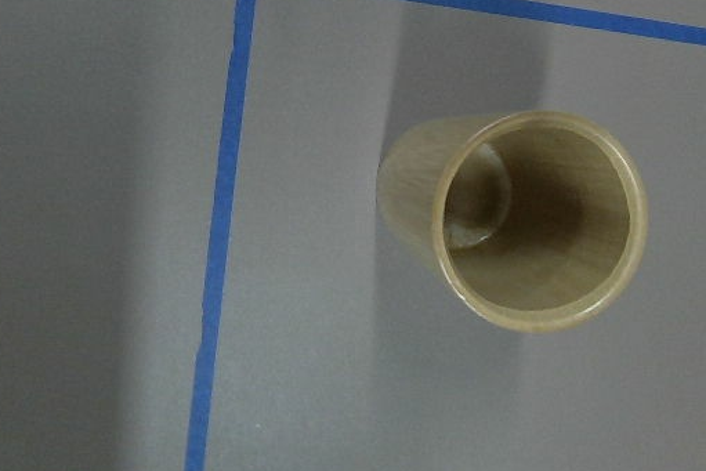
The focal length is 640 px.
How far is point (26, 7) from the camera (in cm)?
31.8
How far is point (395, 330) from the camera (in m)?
0.356
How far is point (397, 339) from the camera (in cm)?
35.7
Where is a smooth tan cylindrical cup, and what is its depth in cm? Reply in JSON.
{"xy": [522, 205], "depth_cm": 34.0}
